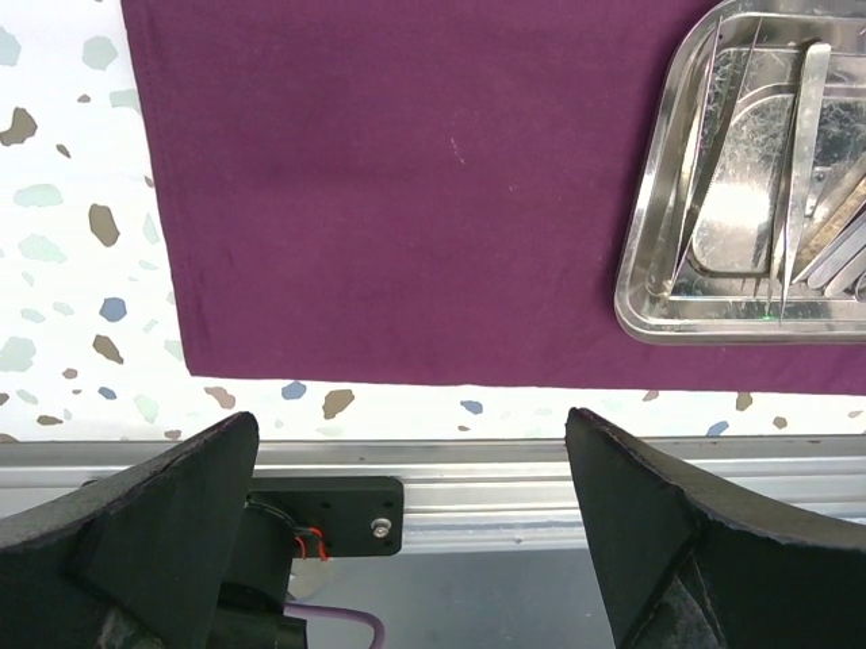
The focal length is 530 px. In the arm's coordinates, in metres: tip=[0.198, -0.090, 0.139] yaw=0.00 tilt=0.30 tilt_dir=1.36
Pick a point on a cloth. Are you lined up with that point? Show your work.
Cloth: at (398, 181)
Spot straight below the gripper: (405, 243)
Offset right in the picture ≈ -0.003 m
Offset up in the picture ≈ 0.030 m
Picture right, in the arm's axes = (cos(yaw), sin(yaw)) = (cos(0.00), sin(0.00)) = (1.000, 0.000)
Picture up, in the arm's axes = (-sin(yaw), cos(yaw)) = (0.000, 1.000)
Move = offset right · picture right + offset up · picture up = -0.003 · (1.000, 0.000) + 0.030 · (0.000, 1.000) = (-0.003, 0.030) m
Goal = tip + move = (0.198, -0.090) + (-0.003, 0.030) = (0.195, -0.060) m
Length of the move = √((-0.003)² + 0.030²) = 0.030 m
Lined up (within 0.02 m)? 0.030 ≥ 0.02, so no
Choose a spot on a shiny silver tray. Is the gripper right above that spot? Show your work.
Shiny silver tray: at (713, 303)
Spot straight below the gripper: (405, 243)
Offset right in the picture ≈ 0.165 m
Offset up in the picture ≈ -0.036 m
Picture right, in the arm's axes = (cos(yaw), sin(yaw)) = (cos(0.00), sin(0.00)) = (1.000, 0.000)
Picture up, in the arm's axes = (-sin(yaw), cos(yaw)) = (0.000, 1.000)
Move = offset right · picture right + offset up · picture up = 0.165 · (1.000, 0.000) + (-0.036) · (0.000, 1.000) = (0.165, -0.036) m
Goal = tip + move = (0.198, -0.090) + (0.165, -0.036) = (0.363, -0.126) m
Length of the move = √(0.165² + (-0.036)²) = 0.169 m
Lined up (within 0.02 m)? 0.169 ≥ 0.02, so no
